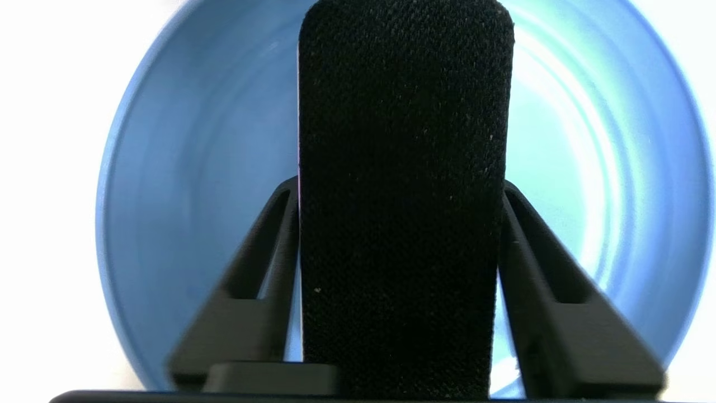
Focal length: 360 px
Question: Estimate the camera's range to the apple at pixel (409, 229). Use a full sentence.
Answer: I'd need a view that shows the apple, and this one doesn't.

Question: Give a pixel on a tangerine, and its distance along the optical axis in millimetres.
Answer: I'd need a view that shows the tangerine, and this one doesn't.

Question: Give the 3D distance separating the spot at pixel (86, 336) and the blue plate at pixel (185, 167). Use a full sentence.
Answer: The real-world distance between the spot at pixel (86, 336) and the blue plate at pixel (185, 167) is approximately 84 mm.

Question: What's the depth of the spot at pixel (23, 49) in this frame? Use a full sentence.
Answer: The picture puts the spot at pixel (23, 49) at a depth of 130 mm.

Question: In the actual world, the spot at pixel (649, 111) is how far from the spot at pixel (224, 178)? Use a full sentence.
Answer: A straight line from the spot at pixel (649, 111) to the spot at pixel (224, 178) would be 153 mm long.

